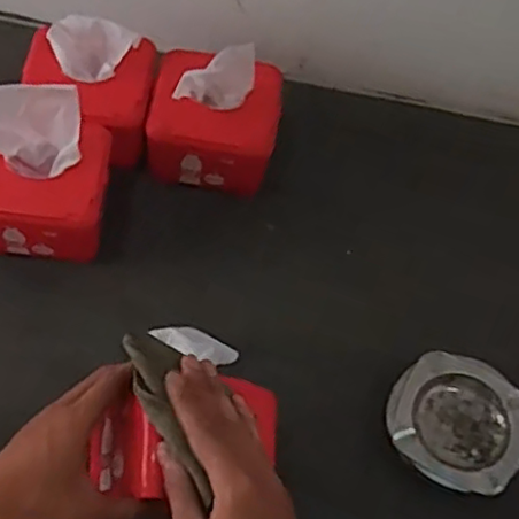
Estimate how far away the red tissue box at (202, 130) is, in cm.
75.1
